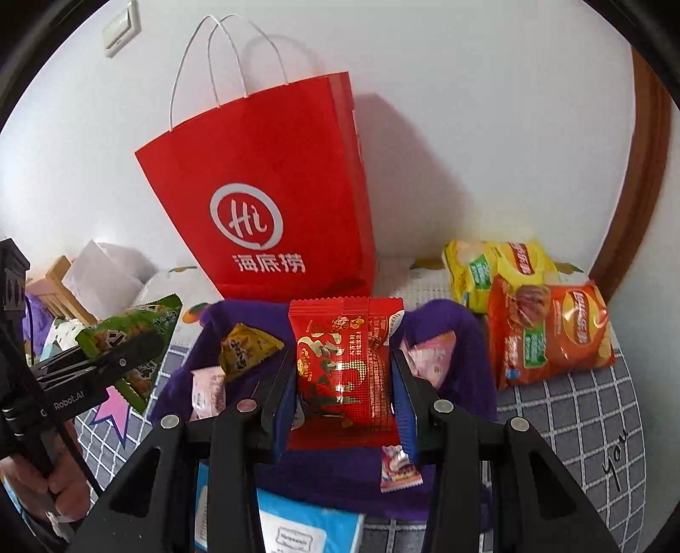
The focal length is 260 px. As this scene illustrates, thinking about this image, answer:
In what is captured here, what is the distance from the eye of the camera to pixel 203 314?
0.33m

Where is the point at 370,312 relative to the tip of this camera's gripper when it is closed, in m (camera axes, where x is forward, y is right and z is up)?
(-0.013, 0.010, 0.026)

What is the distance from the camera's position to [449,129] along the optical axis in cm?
26.0

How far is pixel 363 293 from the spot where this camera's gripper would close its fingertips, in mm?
191

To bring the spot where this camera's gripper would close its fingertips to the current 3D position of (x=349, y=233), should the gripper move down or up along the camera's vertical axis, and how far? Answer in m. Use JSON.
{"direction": "up", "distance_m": 0.090}

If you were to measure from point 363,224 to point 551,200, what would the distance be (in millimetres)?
305

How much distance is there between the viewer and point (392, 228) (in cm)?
37.8

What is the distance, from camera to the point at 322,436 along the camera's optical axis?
0.310 feet

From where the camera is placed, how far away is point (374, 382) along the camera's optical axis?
9.9cm

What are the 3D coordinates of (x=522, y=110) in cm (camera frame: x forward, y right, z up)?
(21.4, 22.2, 22.5)

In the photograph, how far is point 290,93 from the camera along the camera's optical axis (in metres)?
0.15

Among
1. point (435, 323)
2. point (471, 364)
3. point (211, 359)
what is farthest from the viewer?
point (211, 359)

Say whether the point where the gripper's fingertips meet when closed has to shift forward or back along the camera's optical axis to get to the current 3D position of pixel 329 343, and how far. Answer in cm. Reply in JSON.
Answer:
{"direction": "back", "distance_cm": 2.2}

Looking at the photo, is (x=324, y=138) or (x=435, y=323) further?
(x=435, y=323)

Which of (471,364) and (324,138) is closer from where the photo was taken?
(324,138)

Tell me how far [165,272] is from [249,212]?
0.39 m

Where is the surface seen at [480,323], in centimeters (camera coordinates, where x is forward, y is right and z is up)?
(27.8, 15.8, -4.1)

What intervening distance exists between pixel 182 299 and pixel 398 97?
18.51 inches

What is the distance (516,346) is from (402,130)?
10.88 inches

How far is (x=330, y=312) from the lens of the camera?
11.7 cm

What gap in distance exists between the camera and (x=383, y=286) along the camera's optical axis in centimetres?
36.6

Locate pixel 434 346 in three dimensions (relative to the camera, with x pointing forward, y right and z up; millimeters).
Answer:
(232, 84, -54)

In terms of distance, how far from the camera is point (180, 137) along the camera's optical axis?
17.7cm

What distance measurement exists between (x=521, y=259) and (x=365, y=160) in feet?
0.79

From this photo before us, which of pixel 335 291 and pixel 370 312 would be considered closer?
pixel 370 312

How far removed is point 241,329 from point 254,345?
28 millimetres

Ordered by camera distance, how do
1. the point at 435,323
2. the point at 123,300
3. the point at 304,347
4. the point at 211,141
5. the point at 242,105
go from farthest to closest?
the point at 123,300
the point at 435,323
the point at 211,141
the point at 242,105
the point at 304,347
